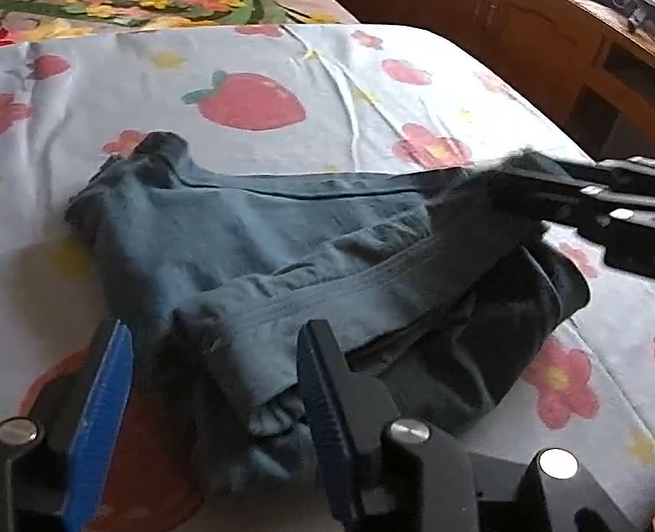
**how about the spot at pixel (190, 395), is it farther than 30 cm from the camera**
no

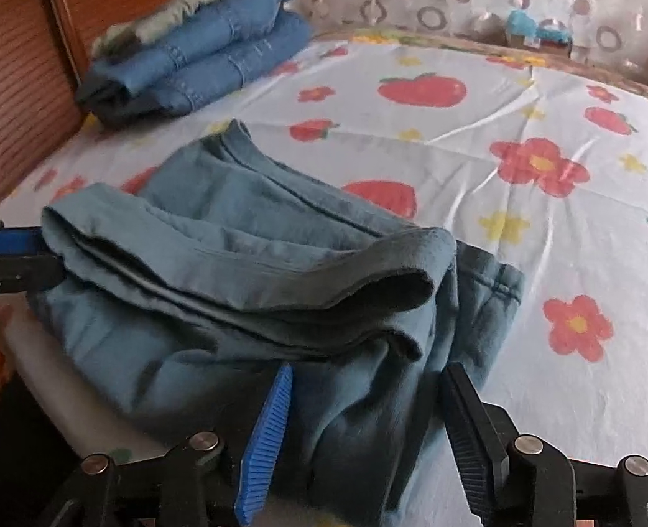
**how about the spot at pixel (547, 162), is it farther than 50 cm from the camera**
no

